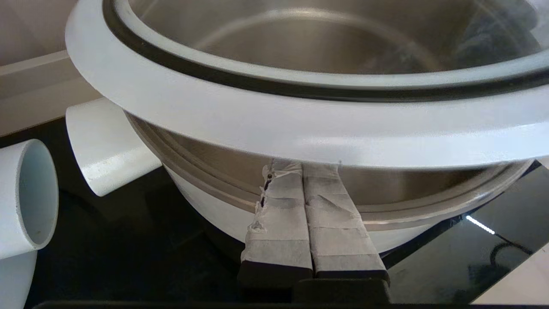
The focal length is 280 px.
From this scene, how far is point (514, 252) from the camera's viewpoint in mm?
246

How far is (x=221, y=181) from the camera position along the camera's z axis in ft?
0.464

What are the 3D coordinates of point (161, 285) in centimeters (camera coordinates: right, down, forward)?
(-9.0, 10.0, 21.9)

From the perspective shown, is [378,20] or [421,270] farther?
[378,20]

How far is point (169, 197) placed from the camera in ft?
0.846

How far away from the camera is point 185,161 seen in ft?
0.484

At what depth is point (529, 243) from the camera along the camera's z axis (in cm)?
25.0

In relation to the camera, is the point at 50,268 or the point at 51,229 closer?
the point at 51,229

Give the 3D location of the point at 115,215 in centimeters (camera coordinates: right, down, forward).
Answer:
(-14.2, 5.1, 24.7)

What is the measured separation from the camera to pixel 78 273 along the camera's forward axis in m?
0.221

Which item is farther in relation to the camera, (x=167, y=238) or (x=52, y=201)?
(x=167, y=238)

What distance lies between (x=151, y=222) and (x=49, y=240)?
7.9cm

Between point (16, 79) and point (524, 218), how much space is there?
1.763 ft

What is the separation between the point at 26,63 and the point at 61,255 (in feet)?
0.729

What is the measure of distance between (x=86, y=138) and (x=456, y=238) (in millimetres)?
307

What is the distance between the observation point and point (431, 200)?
0.470 feet

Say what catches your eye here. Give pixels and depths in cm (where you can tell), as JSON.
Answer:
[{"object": "pot wall", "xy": [206, 210]}, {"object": "stub handle", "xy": [107, 146], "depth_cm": 18.0}]

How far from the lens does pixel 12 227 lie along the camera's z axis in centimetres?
15.3
